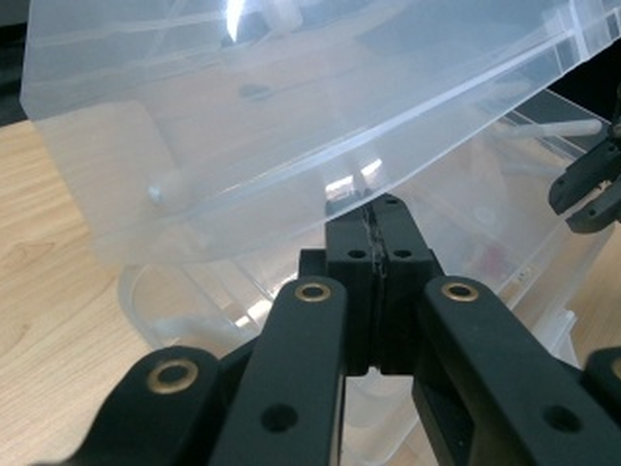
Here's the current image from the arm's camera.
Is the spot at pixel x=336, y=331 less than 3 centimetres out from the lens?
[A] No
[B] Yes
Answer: [A] No
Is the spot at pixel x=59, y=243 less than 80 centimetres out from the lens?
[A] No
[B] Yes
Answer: [B] Yes
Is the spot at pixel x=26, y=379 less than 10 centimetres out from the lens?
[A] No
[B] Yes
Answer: [A] No
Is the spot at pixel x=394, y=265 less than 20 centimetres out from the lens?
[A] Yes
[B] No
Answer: [A] Yes
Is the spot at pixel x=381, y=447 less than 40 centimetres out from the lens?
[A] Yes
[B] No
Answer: [A] Yes
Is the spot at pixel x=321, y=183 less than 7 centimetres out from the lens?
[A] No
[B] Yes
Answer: [A] No
